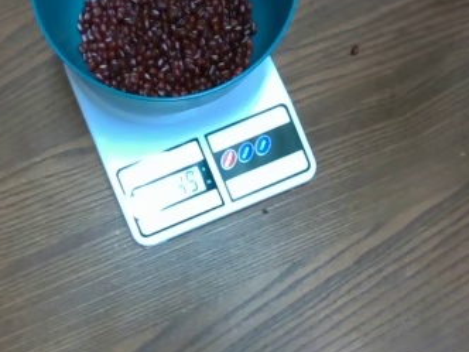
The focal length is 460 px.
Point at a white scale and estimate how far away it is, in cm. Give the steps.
Pixel: (198, 163)
Edge pixels: (102, 160), (283, 86)
Size in the image = √((283 − 102)² + (160 − 86)²) = 196 px
Physical size ≈ 15.1 cm
Depth = focal length × physical size / size in the image = 460 × 15.1 / 196 = 35.4 cm
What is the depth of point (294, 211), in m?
0.367
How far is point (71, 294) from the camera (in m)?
0.359
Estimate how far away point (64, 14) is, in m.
0.315
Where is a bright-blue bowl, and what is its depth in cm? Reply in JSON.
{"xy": [60, 12], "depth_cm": 30.9}
